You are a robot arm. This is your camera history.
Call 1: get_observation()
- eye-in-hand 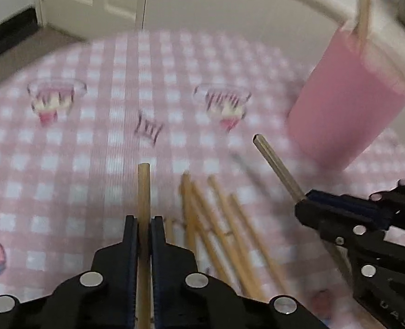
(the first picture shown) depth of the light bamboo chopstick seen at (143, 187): 13.7 cm
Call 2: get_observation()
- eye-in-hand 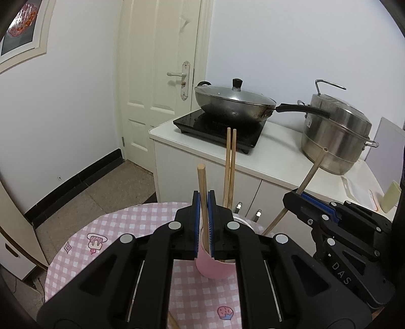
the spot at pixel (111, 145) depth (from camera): 149.5 cm
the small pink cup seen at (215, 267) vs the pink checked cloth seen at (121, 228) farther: the pink checked cloth
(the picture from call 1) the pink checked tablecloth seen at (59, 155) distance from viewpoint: 18.9 cm
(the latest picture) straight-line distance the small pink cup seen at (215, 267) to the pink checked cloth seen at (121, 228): 22.3 cm
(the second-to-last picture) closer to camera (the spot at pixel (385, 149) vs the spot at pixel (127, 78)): the spot at pixel (127, 78)
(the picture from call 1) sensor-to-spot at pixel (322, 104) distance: 21.5 cm
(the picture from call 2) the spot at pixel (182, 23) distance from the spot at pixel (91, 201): 154.3 cm
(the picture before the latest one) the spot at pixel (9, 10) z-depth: 112.5 cm
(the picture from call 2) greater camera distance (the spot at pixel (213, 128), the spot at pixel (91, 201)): the spot at pixel (91, 201)
